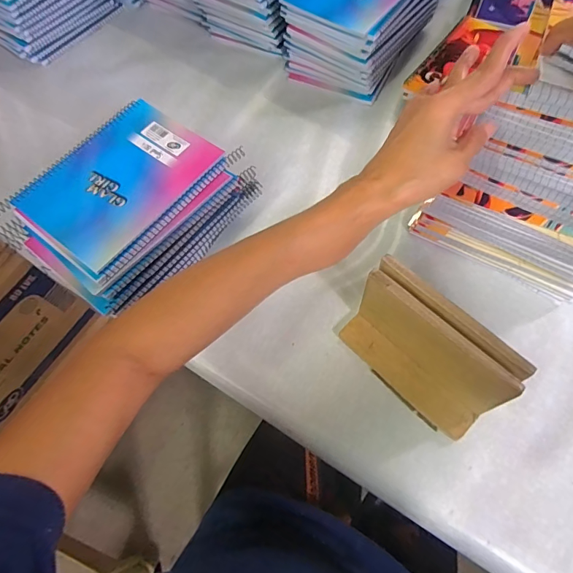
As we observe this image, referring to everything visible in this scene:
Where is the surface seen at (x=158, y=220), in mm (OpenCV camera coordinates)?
(-139, -74, 447)

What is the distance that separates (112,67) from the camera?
67.7 cm

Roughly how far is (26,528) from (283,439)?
43.8cm

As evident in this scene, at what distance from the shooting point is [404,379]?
446 millimetres

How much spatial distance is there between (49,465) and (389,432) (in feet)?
1.017

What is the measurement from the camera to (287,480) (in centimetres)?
59.6

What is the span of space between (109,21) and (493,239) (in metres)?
0.786

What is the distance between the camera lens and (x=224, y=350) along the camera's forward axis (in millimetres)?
479

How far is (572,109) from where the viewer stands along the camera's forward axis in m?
0.292

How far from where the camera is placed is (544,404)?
0.429 m

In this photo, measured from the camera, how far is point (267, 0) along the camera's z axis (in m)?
0.595

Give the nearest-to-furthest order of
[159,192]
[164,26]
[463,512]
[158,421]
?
[463,512]
[159,192]
[164,26]
[158,421]

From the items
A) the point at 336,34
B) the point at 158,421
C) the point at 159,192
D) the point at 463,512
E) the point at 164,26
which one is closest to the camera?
the point at 463,512

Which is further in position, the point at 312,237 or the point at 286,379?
the point at 286,379

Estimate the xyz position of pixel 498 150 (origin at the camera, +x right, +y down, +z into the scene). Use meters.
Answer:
(0.183, -0.117, 0.341)

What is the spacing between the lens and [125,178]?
0.470 meters

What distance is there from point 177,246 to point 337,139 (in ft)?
1.010

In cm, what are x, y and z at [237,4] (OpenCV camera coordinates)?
(-7.7, -44.7, 61.9)

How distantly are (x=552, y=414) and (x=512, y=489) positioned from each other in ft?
0.288

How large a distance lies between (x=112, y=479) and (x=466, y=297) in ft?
3.903

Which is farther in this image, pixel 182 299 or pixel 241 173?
pixel 241 173

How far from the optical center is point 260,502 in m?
0.542
